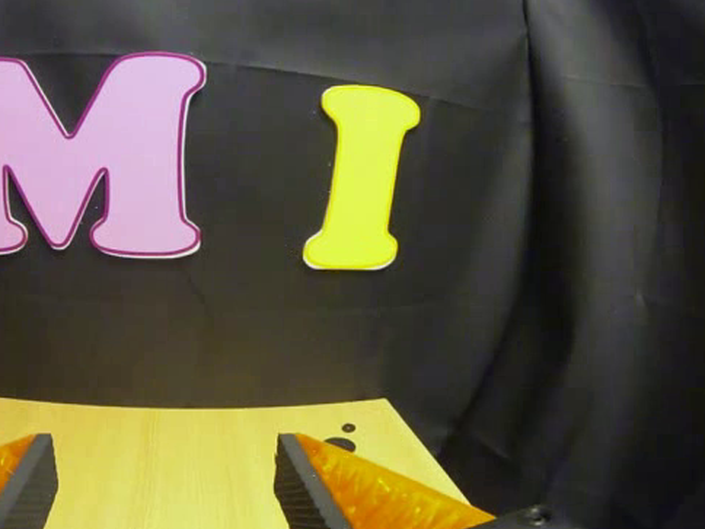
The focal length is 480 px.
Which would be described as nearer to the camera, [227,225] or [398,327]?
[227,225]

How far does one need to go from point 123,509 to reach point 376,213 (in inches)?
22.12

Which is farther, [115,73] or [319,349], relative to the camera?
[319,349]

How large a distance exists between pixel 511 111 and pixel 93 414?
0.906m

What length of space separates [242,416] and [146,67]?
1.990 feet

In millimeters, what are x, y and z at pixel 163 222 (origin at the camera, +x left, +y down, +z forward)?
(238, -62, 550)

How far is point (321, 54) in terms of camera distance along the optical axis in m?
0.575

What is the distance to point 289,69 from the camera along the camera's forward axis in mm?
561

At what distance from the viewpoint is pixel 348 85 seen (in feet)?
1.984

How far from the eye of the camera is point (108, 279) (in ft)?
1.802

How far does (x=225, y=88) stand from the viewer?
531mm

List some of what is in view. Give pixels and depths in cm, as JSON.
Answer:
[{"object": "light wooden table", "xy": [159, 528], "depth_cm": 41.9}]

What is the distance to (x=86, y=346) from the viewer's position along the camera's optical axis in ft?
1.891

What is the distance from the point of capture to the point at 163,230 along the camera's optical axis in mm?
555

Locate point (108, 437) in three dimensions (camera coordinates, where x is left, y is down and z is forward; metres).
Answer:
(0.325, 0.293, 0.556)

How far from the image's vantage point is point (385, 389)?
0.835 meters

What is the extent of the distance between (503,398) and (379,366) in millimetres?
310

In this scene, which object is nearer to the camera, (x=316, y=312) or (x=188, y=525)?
(x=188, y=525)
